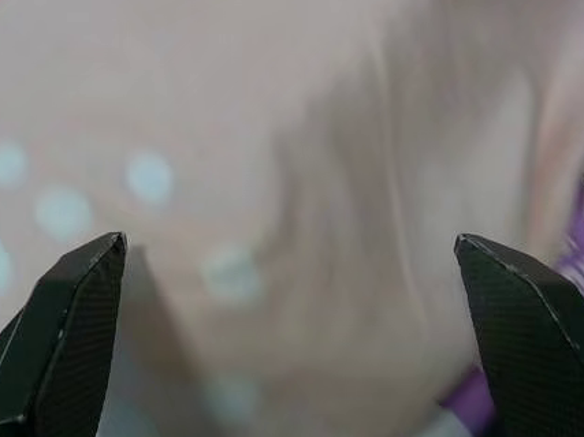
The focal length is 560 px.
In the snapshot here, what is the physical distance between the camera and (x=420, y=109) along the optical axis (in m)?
0.153

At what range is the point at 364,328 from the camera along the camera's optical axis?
137 millimetres

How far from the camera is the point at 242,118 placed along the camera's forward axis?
5.18 inches

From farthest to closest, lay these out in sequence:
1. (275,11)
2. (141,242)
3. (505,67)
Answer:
(505,67) > (275,11) > (141,242)

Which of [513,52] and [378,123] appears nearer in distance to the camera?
[378,123]

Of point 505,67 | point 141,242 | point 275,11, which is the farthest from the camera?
point 505,67

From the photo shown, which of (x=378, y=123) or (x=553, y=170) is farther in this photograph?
(x=553, y=170)

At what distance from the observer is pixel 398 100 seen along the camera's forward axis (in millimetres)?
149

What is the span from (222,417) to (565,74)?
0.153 metres

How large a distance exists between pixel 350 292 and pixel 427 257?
0.026m

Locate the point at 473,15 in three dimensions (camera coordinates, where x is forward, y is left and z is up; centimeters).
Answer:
(16.6, -5.4, 6.0)

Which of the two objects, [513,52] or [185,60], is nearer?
[185,60]

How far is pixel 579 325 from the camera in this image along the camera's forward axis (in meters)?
0.082

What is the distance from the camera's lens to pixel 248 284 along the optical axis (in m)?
0.124

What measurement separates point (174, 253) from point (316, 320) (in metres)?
0.036

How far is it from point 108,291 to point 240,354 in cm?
3.7

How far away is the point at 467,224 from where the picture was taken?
0.513 feet

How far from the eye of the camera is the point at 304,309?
129mm

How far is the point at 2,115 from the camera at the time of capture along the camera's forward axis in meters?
0.139

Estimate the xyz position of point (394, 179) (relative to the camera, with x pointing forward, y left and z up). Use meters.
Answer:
(0.145, -0.026, 0.010)

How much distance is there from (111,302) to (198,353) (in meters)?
0.028

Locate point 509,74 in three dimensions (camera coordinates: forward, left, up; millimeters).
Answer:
(173, -66, 44)

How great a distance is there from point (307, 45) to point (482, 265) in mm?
70
